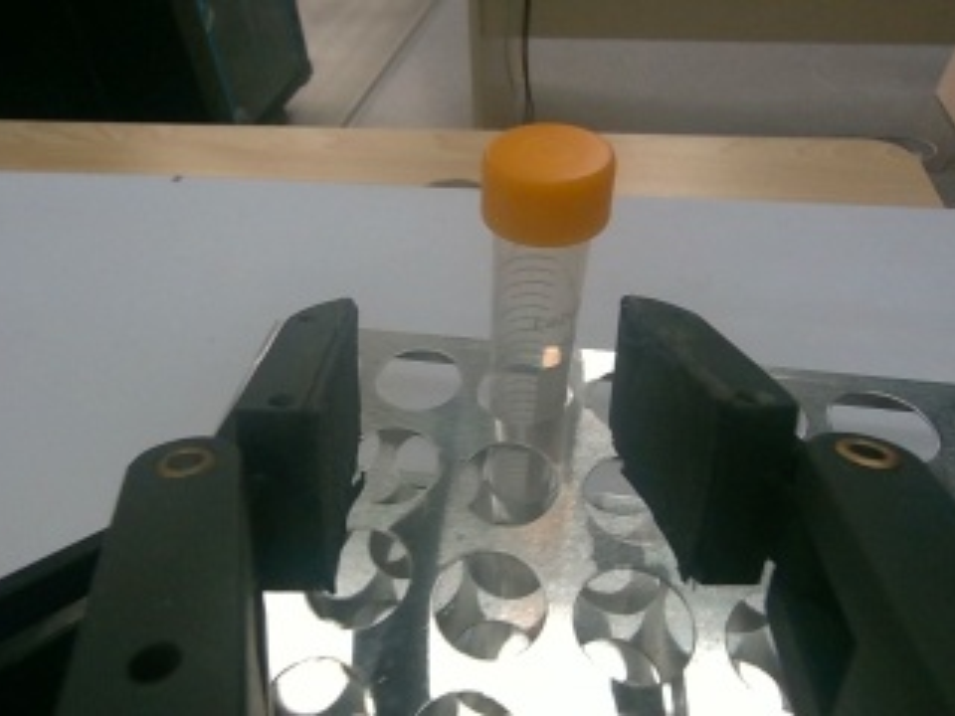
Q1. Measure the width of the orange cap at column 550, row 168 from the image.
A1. 20 millimetres

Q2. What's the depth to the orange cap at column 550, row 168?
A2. 98 millimetres

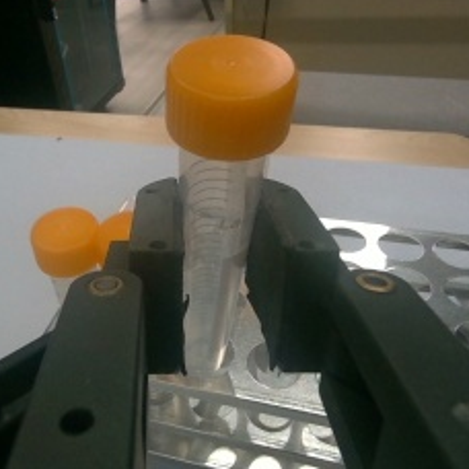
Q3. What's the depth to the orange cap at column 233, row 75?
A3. 60 millimetres

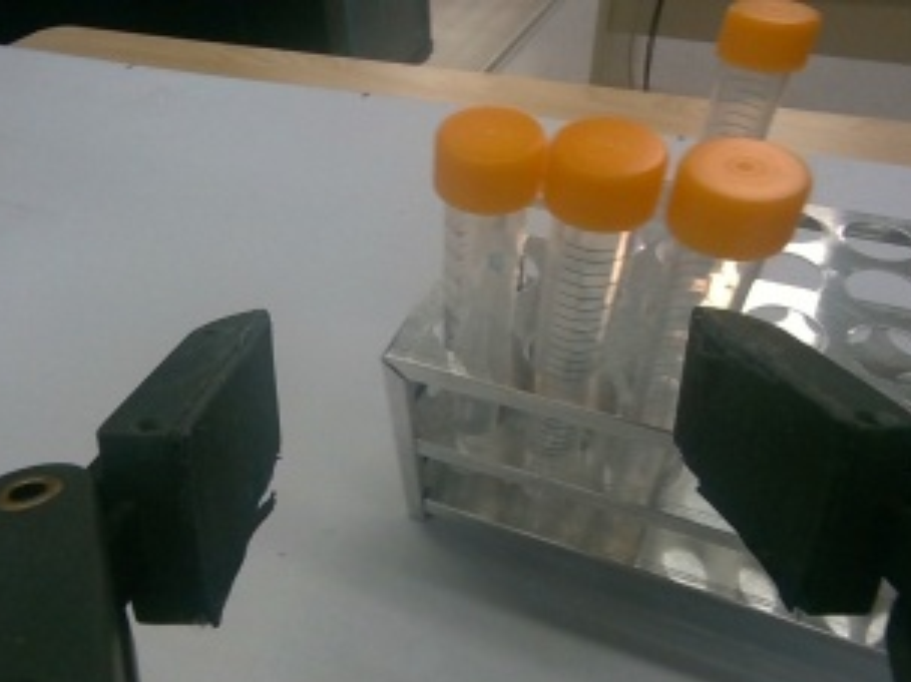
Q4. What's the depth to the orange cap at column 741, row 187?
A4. 103 millimetres

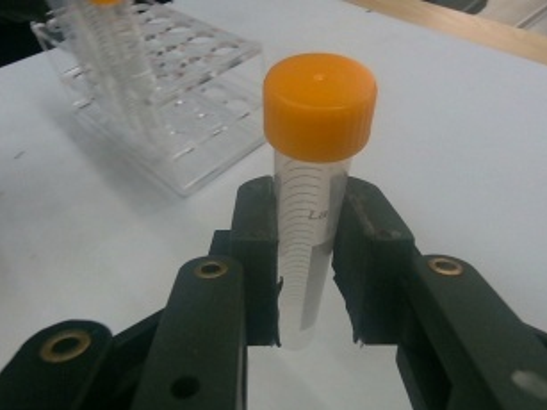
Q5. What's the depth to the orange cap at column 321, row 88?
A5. 60 millimetres

